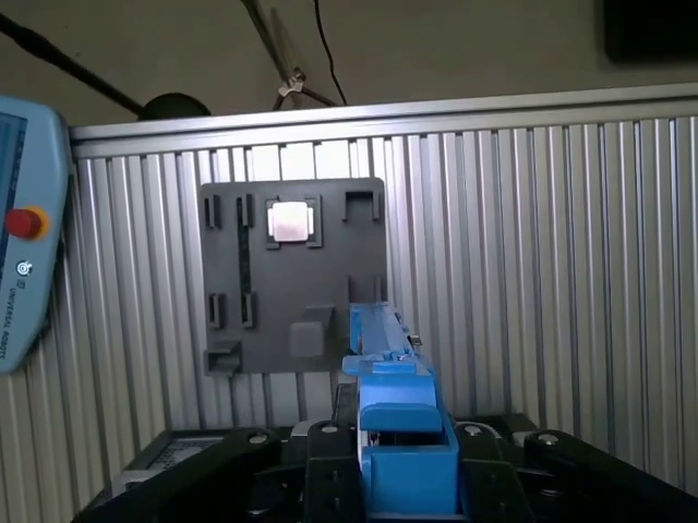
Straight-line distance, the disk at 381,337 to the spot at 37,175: 46.1 cm.
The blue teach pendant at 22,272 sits 45.1 cm from the camera.
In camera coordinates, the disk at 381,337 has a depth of 15.3 cm.
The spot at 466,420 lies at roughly 48.8 cm from the camera.
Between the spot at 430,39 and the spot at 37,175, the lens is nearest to the spot at 37,175.
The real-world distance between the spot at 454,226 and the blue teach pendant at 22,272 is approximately 47.1 cm.
